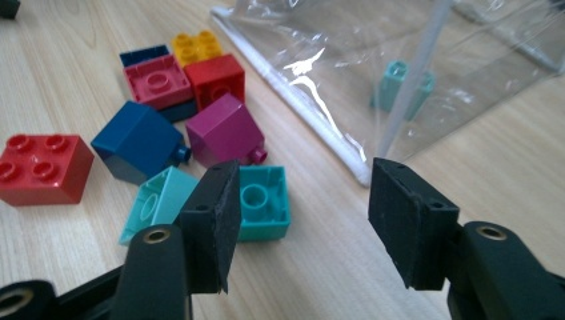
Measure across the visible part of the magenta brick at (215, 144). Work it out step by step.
Real span ≈ 3.9 cm
Opposite edges: (194, 158), (253, 121)
Span in pixels = √((253 − 194)² + (158 − 121)²) = 70 px
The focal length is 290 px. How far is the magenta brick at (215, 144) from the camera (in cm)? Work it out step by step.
Distance from the camera = focal length × real span ÷ span in pixels = 290 × 3.9 ÷ 70 = 16.2 cm
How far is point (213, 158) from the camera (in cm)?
15.1
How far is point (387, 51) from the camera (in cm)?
25.3
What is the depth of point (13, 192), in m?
0.13
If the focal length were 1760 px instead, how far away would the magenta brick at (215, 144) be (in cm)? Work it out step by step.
Distance from the camera = focal length × real span ÷ span in pixels = 1760 × 3.9 ÷ 70 = 98.1 cm
